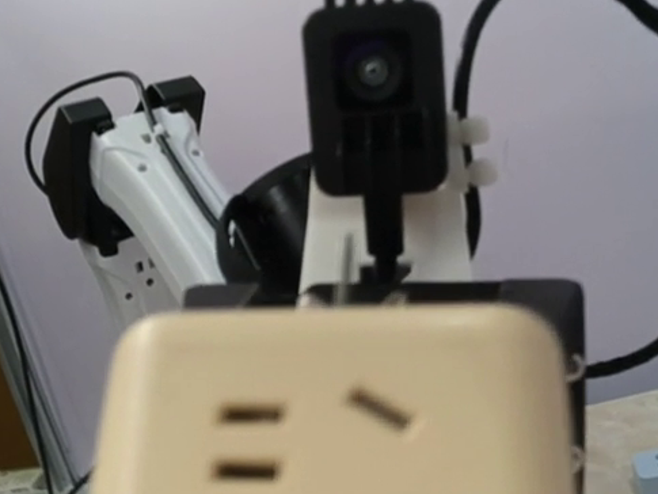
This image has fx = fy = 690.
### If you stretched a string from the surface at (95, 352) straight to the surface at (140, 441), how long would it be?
77.6cm.

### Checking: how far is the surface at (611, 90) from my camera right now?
71.4cm.

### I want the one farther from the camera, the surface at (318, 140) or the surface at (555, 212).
The surface at (555, 212).

